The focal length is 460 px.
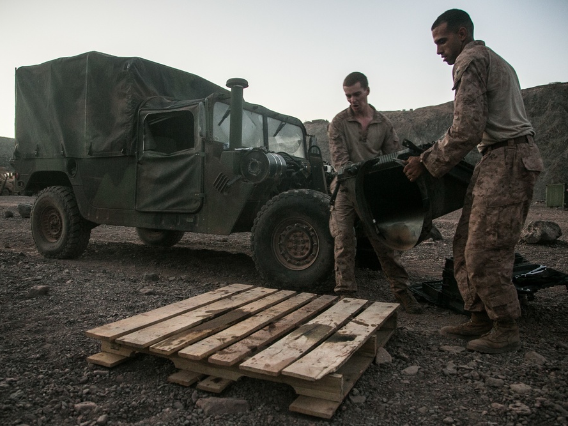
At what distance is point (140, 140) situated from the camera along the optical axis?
5.05 meters

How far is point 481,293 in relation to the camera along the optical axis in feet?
8.81

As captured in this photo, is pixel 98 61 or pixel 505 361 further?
pixel 98 61

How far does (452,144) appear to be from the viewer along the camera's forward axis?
8.82 feet

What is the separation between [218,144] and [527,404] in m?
3.43

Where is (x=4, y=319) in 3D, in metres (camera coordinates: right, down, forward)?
(-1.88, 0.71, 3.09)

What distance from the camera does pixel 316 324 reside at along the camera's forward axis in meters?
2.62

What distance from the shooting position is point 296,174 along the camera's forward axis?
15.7ft

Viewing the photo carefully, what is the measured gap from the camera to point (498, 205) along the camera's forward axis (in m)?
2.61

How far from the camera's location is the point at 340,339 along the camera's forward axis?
2.38m

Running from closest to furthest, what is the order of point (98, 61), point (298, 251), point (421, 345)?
1. point (421, 345)
2. point (298, 251)
3. point (98, 61)

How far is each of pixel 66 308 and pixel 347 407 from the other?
2.35 m

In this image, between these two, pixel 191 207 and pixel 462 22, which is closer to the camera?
pixel 462 22

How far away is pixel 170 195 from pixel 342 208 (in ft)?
6.62

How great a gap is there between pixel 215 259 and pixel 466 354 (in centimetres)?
355

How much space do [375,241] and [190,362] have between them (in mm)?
1816

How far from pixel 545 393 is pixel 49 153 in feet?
18.8

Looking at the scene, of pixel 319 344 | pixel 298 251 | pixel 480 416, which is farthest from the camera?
pixel 298 251

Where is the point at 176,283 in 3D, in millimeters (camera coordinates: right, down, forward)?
(-1033, 678, 4427)

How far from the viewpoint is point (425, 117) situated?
1116 inches

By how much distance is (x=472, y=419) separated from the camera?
76.0 inches

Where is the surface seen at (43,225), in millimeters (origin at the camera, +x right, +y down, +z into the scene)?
(-3068, 163, 5861)

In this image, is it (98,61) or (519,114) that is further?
(98,61)
